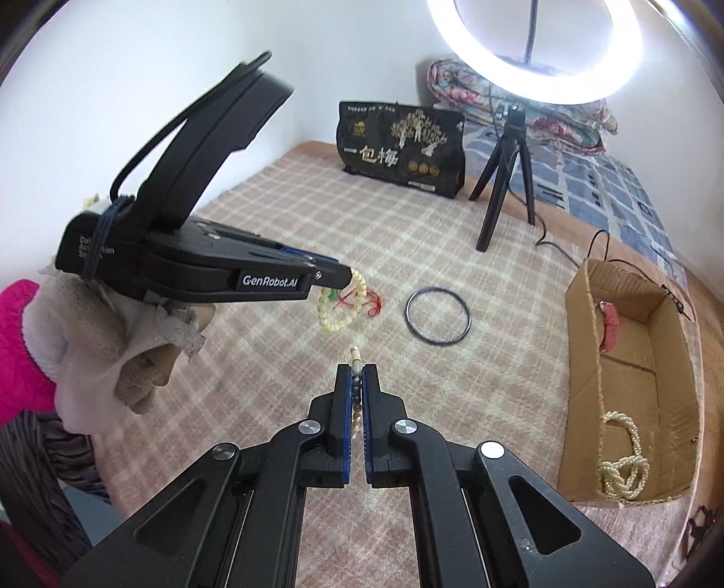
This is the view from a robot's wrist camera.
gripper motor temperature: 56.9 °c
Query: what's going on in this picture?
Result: two black grippers are working over a checkered cloth with beaded bracelets, a dark ring, a cardboard box, a black package and a lit ring light around.
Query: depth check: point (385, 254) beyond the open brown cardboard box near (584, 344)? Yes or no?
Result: Yes
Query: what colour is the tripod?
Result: the tripod is black.
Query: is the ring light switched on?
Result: yes, it's on
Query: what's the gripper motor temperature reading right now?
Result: 56.9 °c
